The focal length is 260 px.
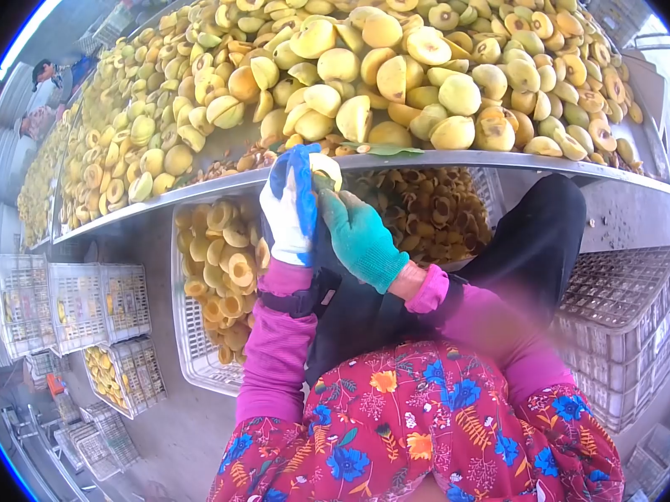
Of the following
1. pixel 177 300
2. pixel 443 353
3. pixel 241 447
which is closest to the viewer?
pixel 241 447

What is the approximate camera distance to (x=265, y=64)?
0.343 meters

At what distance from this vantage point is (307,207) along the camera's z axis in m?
0.262

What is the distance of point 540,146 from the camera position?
0.884 ft

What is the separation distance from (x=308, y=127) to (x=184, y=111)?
0.298 m

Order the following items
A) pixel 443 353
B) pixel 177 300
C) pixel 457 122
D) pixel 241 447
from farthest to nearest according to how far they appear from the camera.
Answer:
pixel 177 300, pixel 457 122, pixel 443 353, pixel 241 447

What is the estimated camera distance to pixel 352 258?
254 mm

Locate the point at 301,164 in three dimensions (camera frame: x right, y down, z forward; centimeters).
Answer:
(-3.5, -9.0, 25.6)

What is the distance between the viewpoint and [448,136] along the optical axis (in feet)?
0.976

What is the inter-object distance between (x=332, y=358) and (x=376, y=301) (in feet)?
0.428

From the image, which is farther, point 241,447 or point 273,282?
point 273,282

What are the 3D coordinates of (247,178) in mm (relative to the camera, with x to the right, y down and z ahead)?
(-137, -114, 375)

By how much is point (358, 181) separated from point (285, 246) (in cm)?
36.9

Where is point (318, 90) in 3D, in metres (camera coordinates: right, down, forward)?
(-0.026, -0.232, 0.320)

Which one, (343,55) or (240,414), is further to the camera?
(343,55)

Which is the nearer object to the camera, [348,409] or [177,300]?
[348,409]

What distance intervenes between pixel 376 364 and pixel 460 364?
9.4 centimetres

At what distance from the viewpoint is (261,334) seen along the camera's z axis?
29.2 cm

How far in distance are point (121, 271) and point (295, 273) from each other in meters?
1.067

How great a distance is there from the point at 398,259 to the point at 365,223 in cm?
4.9

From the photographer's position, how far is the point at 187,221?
643mm

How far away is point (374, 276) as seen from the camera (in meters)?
0.253

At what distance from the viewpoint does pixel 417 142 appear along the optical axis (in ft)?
1.220
